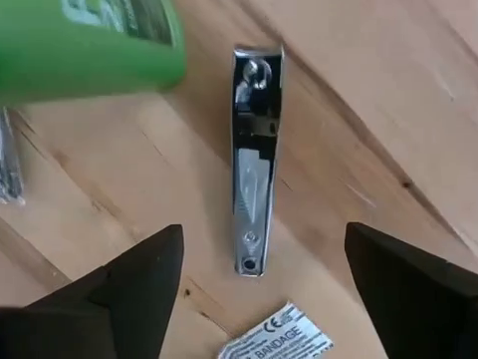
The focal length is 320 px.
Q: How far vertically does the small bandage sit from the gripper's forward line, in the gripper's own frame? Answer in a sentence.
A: The gripper's vertical error to the small bandage, expressed in its own frame, is 5.4 centimeters down.
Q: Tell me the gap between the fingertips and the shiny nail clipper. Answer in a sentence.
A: Measured at the fingertips, my distance to the shiny nail clipper is 2.6 centimeters.
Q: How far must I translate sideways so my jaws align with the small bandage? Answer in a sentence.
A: To be in line with the small bandage, the fingertips should slide 0.6 centimeters right.
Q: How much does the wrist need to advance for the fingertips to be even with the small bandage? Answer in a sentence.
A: Counting only the direction the gripper points, the small bandage is ahead of the jaw tips by 0.8 centimeters.
